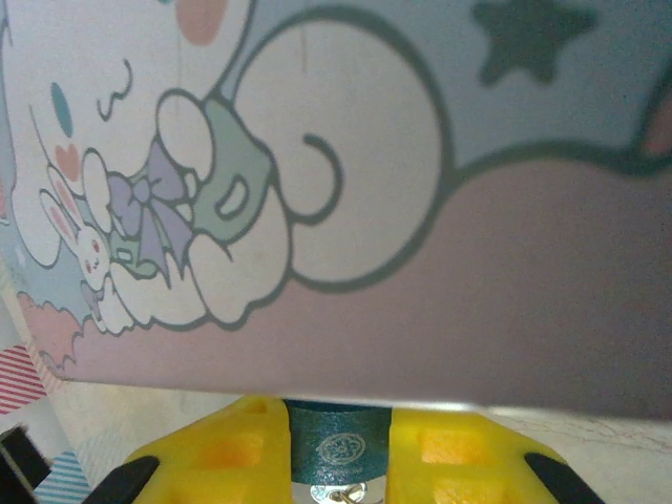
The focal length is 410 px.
depth of the pale blue cartoon tin at (314, 158) (mm) ... 48
the spot at pixel (347, 482) depth estimate (mm) ... 84
more remote of the spot at pixel (320, 238) and the tiny blue-grey padlock at (337, 446) ... tiny blue-grey padlock at (337, 446)
the spot at pixel (68, 117) camera distance (mm) ... 66
the spot at pixel (527, 227) z-depth (mm) ... 40
